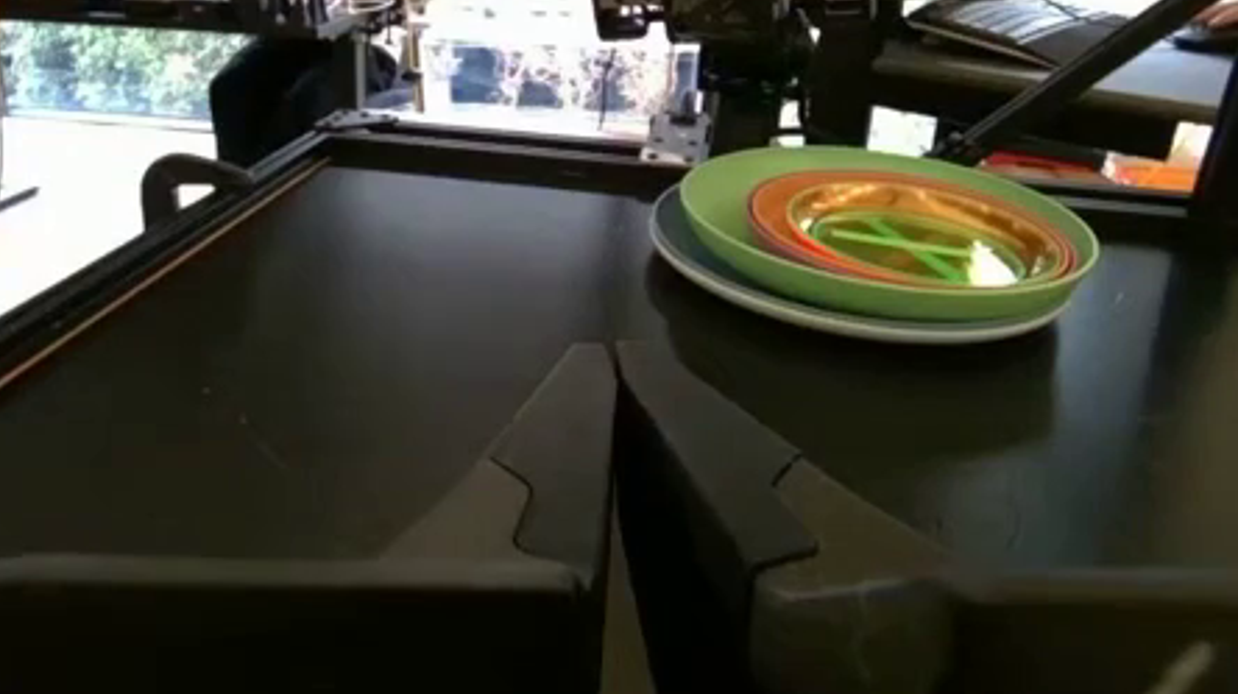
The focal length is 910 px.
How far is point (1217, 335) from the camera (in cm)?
52.1
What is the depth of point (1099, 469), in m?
0.393
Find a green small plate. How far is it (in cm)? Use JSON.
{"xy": [726, 179], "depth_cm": 61.8}
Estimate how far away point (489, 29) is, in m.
3.073
